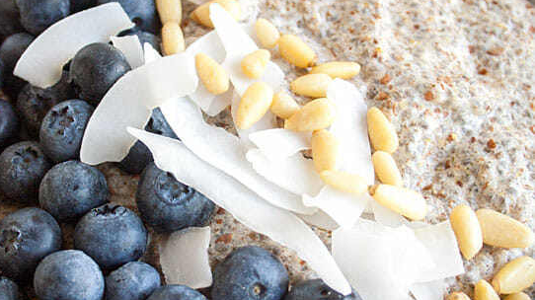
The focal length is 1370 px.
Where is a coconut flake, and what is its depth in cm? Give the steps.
Pixel: (244, 205)
Edges: (121, 79), (348, 286)
Span in pixels = √((348 - 121)² + (286 - 79)²) = 307 px
Physical span ≈ 5.5 cm
Depth = focal length × physical span / span in pixels = 1370 × 5.5 / 307 = 24.5 cm
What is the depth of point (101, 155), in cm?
25.3
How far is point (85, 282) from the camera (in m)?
0.236
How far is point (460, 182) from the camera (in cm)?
25.5
